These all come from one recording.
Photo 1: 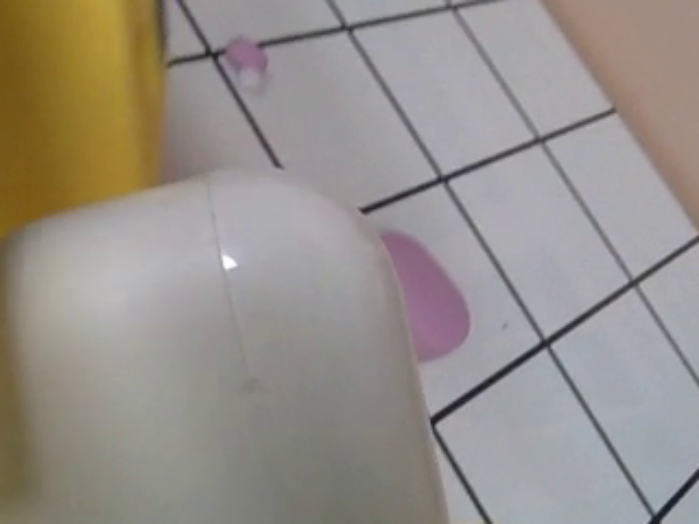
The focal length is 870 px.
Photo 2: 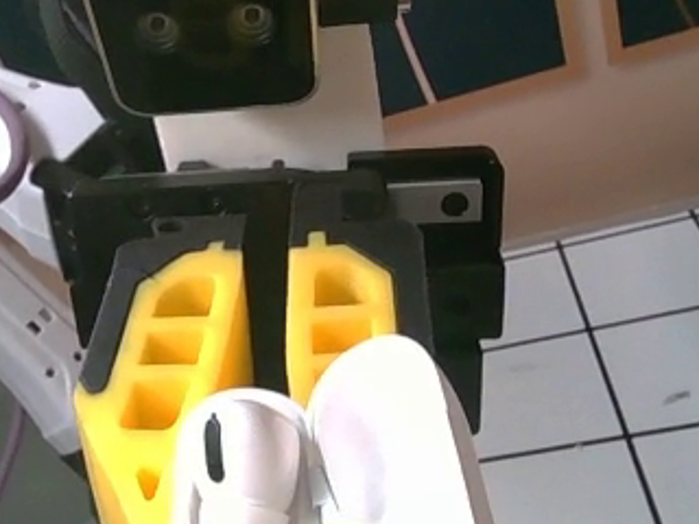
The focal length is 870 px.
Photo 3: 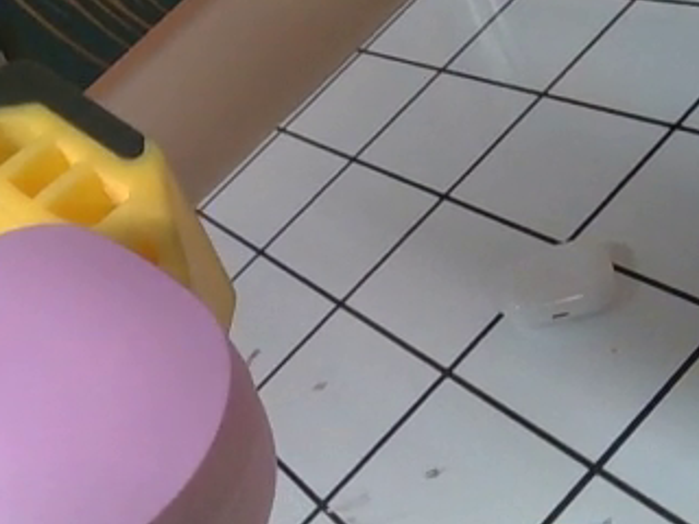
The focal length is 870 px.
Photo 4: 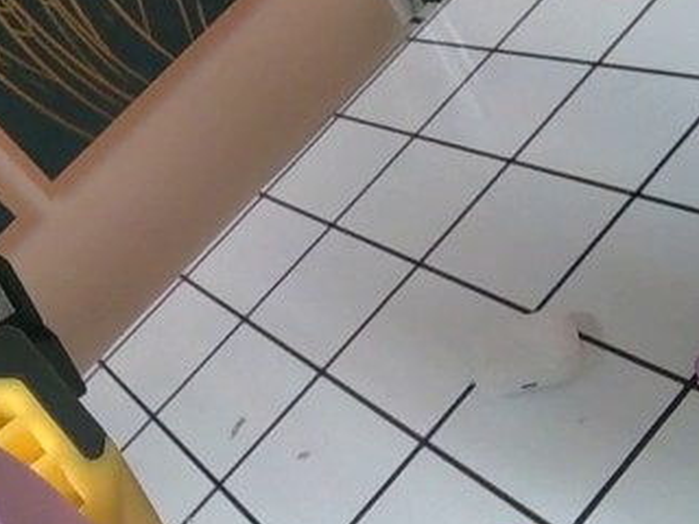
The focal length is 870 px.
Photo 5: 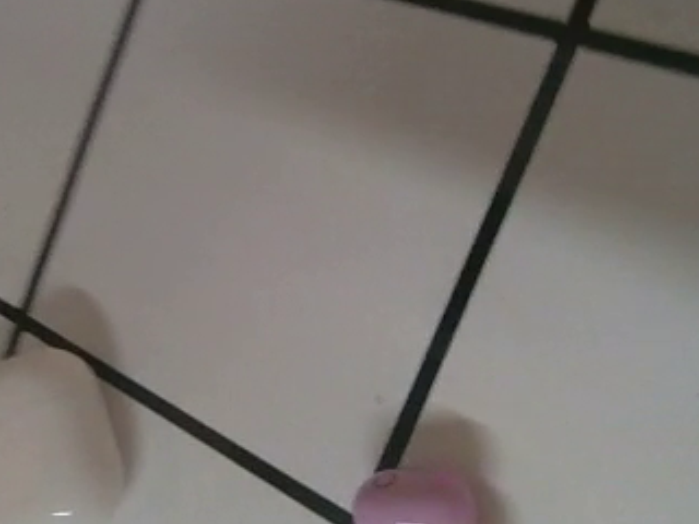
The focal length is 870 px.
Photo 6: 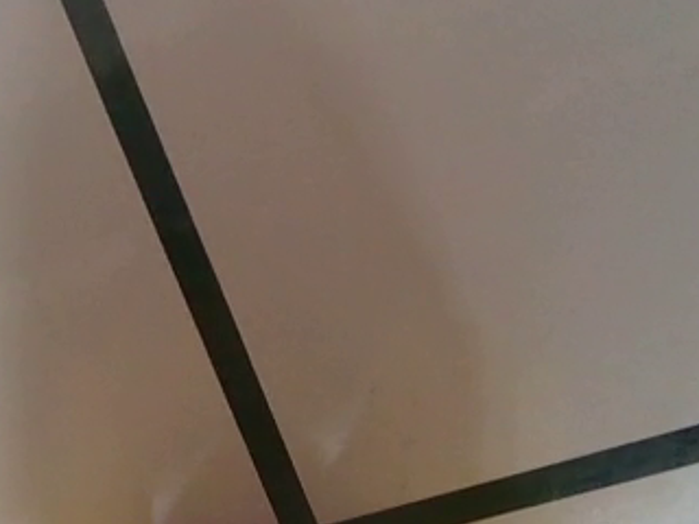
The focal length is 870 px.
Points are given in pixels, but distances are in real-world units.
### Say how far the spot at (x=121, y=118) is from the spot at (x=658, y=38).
1.9 in

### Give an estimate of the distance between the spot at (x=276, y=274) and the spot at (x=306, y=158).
0.5 in

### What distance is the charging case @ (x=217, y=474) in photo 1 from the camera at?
2.8 in

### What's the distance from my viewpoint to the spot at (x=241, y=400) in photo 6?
3.5 in

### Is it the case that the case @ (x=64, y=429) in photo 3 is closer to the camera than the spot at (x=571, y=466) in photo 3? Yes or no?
yes

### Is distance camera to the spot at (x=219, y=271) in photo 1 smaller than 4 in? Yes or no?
yes

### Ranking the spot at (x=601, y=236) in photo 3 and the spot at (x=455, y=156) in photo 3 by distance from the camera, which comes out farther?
the spot at (x=455, y=156) in photo 3

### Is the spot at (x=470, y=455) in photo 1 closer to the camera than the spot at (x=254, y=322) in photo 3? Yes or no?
yes

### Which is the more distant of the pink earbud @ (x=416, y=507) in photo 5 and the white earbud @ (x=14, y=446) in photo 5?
the white earbud

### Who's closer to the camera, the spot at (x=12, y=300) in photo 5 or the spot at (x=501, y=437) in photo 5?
the spot at (x=501, y=437) in photo 5

